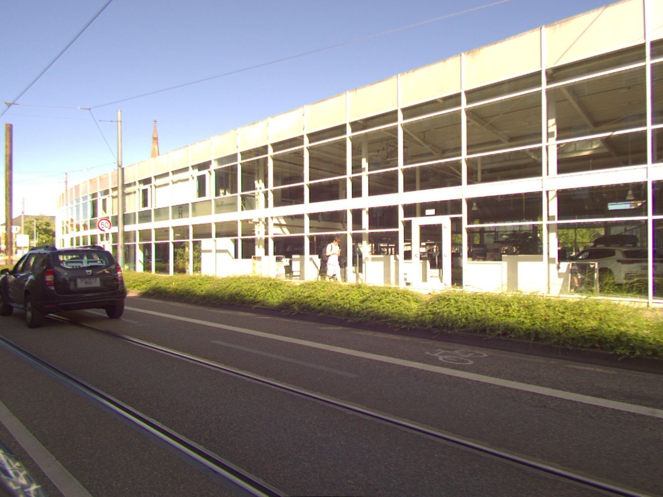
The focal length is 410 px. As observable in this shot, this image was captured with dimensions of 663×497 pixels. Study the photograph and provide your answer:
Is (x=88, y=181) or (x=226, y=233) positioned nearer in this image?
(x=226, y=233)

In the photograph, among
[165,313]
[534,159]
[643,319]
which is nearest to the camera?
[643,319]

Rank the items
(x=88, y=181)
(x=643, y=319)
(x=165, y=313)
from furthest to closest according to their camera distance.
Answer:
(x=88, y=181), (x=165, y=313), (x=643, y=319)

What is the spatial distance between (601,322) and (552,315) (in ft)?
2.11

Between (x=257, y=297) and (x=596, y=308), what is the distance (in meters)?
7.50

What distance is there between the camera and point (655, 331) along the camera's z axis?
18.2 feet

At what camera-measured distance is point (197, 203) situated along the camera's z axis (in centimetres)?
2152

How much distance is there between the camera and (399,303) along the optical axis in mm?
8176

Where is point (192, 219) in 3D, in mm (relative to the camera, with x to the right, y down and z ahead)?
(-7416, -1505, 21909)

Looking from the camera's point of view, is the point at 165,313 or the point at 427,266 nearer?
the point at 165,313

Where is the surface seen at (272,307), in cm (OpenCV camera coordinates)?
(-148, 144, 1042)

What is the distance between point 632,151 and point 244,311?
22.1m

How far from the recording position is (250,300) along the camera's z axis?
10.9 metres

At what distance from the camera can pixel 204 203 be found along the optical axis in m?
21.1

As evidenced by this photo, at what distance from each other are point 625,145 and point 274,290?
19.6 metres

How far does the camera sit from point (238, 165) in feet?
63.2

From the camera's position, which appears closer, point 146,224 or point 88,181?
point 146,224

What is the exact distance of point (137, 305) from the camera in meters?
8.60

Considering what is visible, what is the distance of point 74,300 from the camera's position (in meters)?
7.65

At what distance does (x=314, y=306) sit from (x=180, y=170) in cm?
1705

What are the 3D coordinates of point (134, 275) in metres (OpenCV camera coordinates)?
(-4.13, 0.54, 8.63)

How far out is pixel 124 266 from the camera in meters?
8.26

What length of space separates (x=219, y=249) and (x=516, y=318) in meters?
17.0
